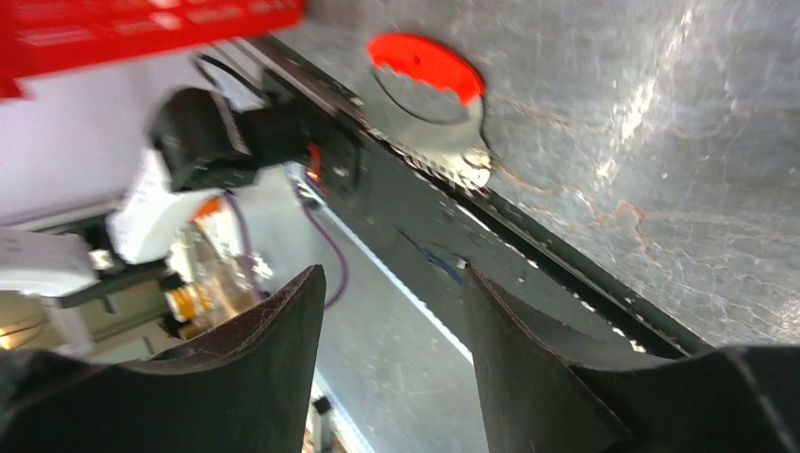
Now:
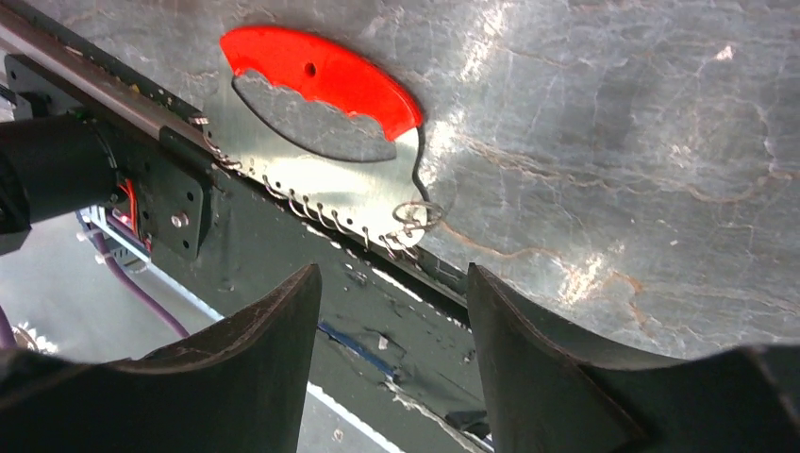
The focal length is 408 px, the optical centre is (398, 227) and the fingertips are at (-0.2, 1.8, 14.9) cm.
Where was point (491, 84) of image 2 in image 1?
[527, 59]
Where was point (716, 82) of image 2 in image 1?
[682, 42]
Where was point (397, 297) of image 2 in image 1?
[474, 228]
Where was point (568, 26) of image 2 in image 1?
[575, 13]
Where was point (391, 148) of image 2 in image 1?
[465, 112]
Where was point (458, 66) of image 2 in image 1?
[506, 48]
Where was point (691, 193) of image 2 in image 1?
[674, 133]
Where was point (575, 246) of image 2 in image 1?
[591, 182]
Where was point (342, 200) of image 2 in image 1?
[437, 153]
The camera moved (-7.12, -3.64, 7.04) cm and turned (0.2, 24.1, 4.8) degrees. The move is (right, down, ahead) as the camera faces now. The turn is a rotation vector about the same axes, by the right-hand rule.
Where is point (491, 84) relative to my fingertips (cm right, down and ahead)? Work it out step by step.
Same point in image 1: (527, 59)
Lens distortion: small
Corrected for the turn = (527, 59) rotated by (-0.2, -24.1, -4.8) degrees = (337, 64)
Disparity in x = 337 - 491 = -154 px
Pixels from centre = 337 - 398 = -61 px
Depth = (focal length * move right - pixels from centre * move ahead) / disparity = (408 * (-7.12) - (-61) * 7.04) / (-154) = (-2904.96 - (-429.44)) / (-154) = -2475.52 / (-154) = 16.1 cm
Right of the camera = (x - centre x) * depth / focal length = (491 - 398) * 16.1 / 408 = 3.7 cm
Down from the camera = (y - centre y) * depth / focal length = (84 - 227) * 16.1 / 408 = -5.6 cm
Offset = (right, down, depth) - fingertips = (3.7, -5.6, 16.1) - (-0.2, 1.8, 14.9) = (3.9, -7.4, 1.2) cm
Is that point where the fingertips would close? no
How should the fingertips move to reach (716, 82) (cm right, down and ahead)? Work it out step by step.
Same point in image 1: (682, 42)
Lens distortion: small
Corrected for the turn = (682, 42) rotated by (-0.2, -24.1, -4.8) degrees = (462, 60)
Disparity in x = 462 - 716 = -254 px
Pixels from centre = 462 - 398 = 64 px
Depth = (focal length * move right - pixels from centre * move ahead) / disparity = (408 * (-7.12) - 64 * 7.04) / (-254) = (-2904.96 - 450.56) / (-254) = -3355.52 / (-254) = 13.2 cm
Right of the camera ≈ 10.4 cm
Down from the camera ≈ -4.8 cm
Offset = (right, down, depth) - fingertips = (10.4, -4.8, 13.2) - (-0.2, 1.8, 14.9) = (10.6, -6.6, -1.7) cm
Is that point where the fingertips would close? no
